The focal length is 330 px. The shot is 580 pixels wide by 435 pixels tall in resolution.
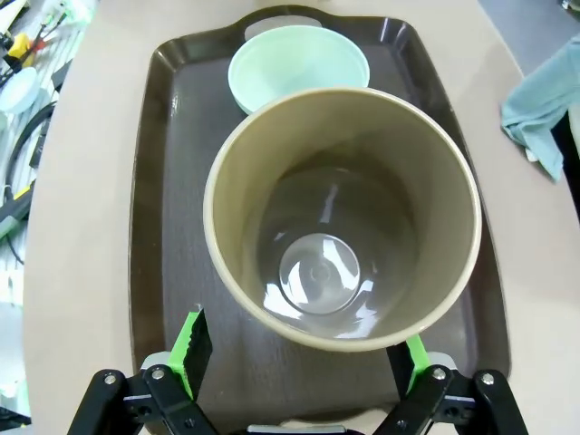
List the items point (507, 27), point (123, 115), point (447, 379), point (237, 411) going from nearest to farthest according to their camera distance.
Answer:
point (447, 379)
point (237, 411)
point (123, 115)
point (507, 27)

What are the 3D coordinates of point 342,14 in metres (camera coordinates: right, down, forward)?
(0.057, -0.250, 0.332)

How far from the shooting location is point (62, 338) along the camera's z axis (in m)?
0.242

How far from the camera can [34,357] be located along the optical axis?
0.236 metres

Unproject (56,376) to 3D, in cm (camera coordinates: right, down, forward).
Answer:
(-22.6, 14.4, 23.1)

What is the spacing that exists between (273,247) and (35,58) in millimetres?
861

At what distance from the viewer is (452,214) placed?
10.4 cm

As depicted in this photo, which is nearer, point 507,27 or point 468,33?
point 468,33

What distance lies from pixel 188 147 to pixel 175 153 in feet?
0.043

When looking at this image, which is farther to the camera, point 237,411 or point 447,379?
point 237,411

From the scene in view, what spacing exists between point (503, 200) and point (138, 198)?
324 millimetres

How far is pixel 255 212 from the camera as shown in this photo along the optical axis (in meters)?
0.137

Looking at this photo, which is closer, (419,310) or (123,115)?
(419,310)

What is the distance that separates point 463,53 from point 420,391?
0.376 meters

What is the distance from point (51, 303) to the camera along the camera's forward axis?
25.2 centimetres

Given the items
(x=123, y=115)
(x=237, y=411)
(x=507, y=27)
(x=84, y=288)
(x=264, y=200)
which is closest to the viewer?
(x=264, y=200)

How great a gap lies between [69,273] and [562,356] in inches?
18.77

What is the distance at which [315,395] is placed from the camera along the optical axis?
0.732ft

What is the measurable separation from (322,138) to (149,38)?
13.82 inches

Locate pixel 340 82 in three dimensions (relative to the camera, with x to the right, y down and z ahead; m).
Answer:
(0.038, -0.120, 0.254)

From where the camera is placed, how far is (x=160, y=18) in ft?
1.149

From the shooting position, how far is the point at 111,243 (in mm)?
266

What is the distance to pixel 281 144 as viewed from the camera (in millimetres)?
121
